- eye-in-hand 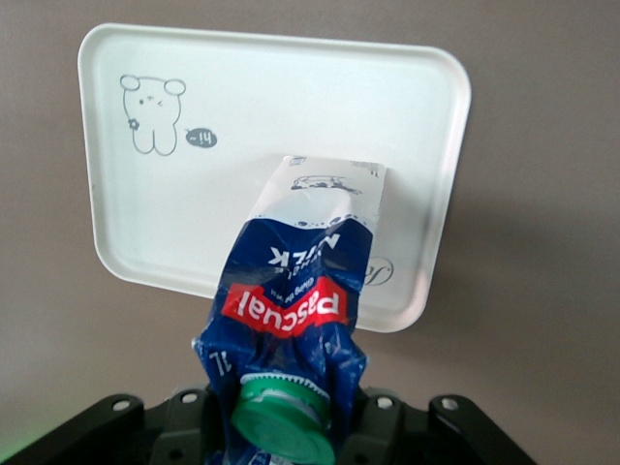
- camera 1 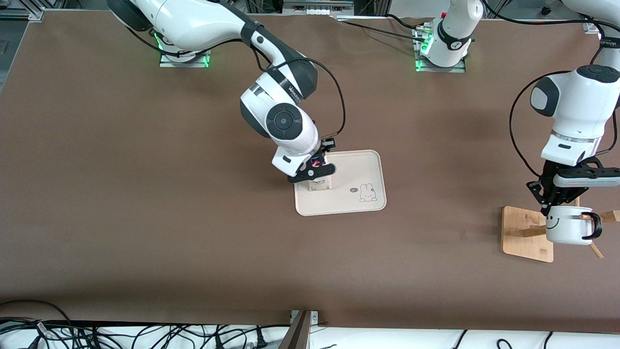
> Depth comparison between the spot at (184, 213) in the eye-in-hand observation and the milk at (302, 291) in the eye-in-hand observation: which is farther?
The spot at (184, 213) in the eye-in-hand observation.
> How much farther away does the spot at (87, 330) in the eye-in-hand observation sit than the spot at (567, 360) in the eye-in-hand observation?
10.4 cm.
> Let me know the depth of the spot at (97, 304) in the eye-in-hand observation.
39.3 cm.
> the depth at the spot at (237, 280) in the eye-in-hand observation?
14.3 cm.
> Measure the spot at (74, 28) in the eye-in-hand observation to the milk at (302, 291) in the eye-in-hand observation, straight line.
32.3 cm.
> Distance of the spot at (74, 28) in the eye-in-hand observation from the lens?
31.0 cm.
